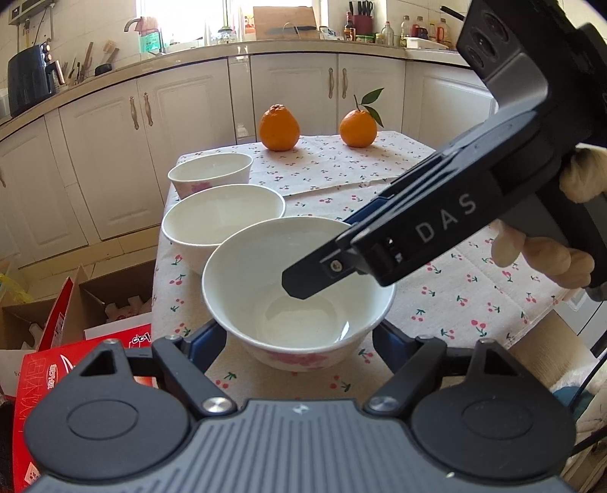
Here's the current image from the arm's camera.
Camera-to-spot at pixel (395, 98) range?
1.208 m
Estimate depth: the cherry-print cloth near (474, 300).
0.216 m
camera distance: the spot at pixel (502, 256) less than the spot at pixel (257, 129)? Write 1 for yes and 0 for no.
1
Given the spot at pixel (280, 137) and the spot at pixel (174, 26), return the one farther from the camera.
the spot at pixel (174, 26)
